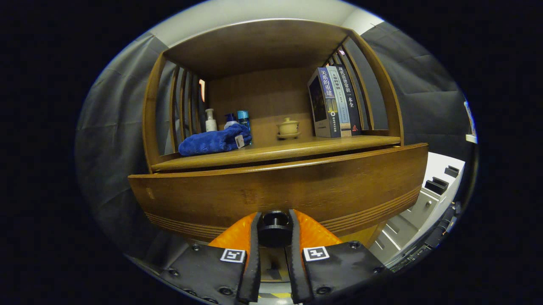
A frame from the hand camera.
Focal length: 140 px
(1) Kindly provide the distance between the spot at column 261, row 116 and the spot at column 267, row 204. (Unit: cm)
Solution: Just about 51.0 centimetres.
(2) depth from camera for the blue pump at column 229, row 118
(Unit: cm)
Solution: Approximately 53.2 centimetres.
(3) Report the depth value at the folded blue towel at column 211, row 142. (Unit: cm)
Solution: Roughly 31.5 centimetres.
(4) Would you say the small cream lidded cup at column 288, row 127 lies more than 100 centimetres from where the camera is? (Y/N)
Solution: N.
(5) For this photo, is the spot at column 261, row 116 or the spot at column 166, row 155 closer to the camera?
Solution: That would be the spot at column 166, row 155.
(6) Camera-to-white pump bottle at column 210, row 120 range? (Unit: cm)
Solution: That's 53.0 centimetres.
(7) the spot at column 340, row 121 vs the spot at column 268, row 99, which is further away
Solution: The spot at column 268, row 99 is further away.
